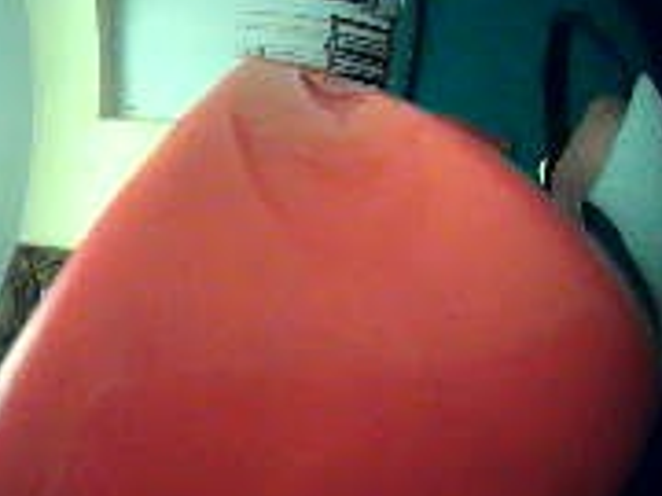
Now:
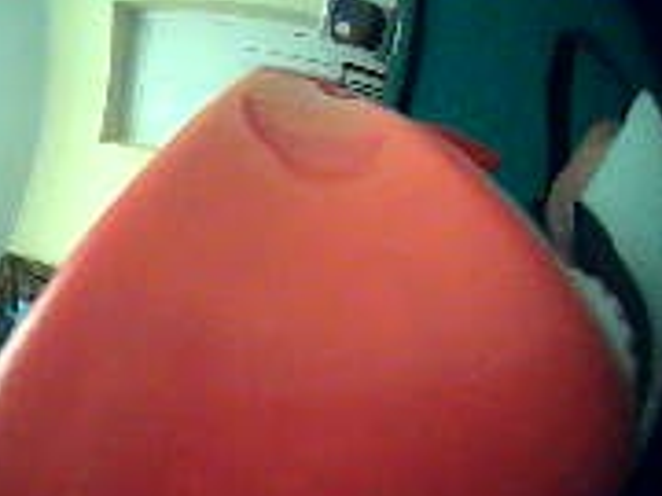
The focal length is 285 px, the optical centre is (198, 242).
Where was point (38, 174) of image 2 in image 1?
[38, 162]
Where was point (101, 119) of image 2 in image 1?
[96, 96]
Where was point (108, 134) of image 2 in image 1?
[106, 110]
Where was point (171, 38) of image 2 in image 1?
[156, 6]
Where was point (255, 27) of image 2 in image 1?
out of view
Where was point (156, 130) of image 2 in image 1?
[155, 101]
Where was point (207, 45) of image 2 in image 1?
[195, 11]
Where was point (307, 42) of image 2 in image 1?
out of view
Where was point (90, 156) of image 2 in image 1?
[89, 138]
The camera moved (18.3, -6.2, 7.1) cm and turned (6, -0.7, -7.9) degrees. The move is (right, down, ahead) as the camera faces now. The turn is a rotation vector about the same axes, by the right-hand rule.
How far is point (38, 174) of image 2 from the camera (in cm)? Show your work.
In image 1: (38, 162)
Lens distortion: too large to triangulate
Depth ≈ 304.8 cm
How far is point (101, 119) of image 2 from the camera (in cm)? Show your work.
In image 1: (96, 96)
Lens distortion: too large to triangulate
Depth ≈ 258.7 cm
